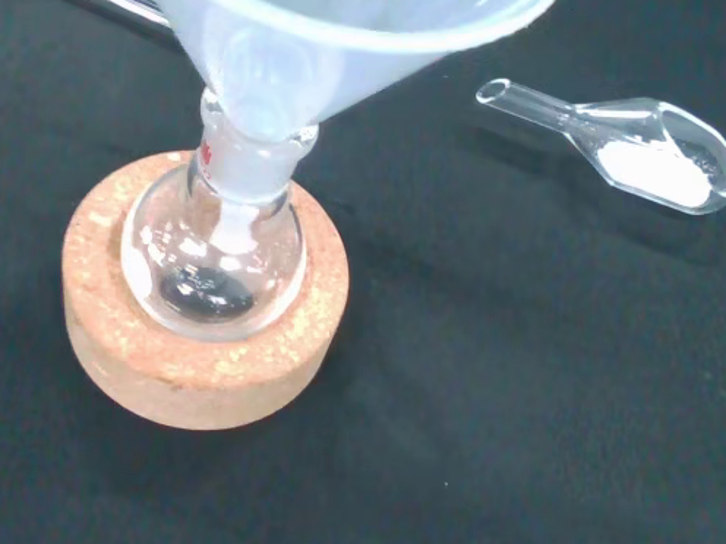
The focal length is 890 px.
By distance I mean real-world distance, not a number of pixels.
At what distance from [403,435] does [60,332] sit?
4.13 inches

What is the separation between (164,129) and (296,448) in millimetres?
121

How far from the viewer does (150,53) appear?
32.2cm

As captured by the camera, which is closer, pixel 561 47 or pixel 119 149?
pixel 119 149

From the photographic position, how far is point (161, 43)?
12.85 inches

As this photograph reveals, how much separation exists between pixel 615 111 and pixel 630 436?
0.409 ft

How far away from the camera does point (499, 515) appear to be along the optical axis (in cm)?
26.5

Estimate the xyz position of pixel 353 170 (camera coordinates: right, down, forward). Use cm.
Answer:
(-0.3, -3.6, 31.9)

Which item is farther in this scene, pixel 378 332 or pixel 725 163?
pixel 725 163

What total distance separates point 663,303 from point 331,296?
13.8 cm

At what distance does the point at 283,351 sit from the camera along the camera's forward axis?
24.1 centimetres

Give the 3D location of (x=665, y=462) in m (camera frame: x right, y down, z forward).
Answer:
(0.098, 0.062, 0.290)

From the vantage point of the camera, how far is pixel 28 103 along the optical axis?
29.7 centimetres

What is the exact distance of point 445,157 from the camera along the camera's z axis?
0.334 metres

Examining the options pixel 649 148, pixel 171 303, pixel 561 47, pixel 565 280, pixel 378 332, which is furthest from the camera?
pixel 561 47

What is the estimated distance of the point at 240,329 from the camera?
0.784 ft

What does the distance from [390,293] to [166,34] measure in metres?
0.128

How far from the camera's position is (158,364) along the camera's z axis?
0.752 ft

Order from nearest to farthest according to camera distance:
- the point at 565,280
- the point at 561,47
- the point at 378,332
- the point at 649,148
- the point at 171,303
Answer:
the point at 171,303 → the point at 378,332 → the point at 565,280 → the point at 649,148 → the point at 561,47

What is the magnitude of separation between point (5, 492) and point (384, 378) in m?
0.112

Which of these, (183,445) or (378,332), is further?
(378,332)

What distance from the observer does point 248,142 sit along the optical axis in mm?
197

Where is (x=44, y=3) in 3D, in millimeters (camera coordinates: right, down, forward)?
(-112, -95, 322)
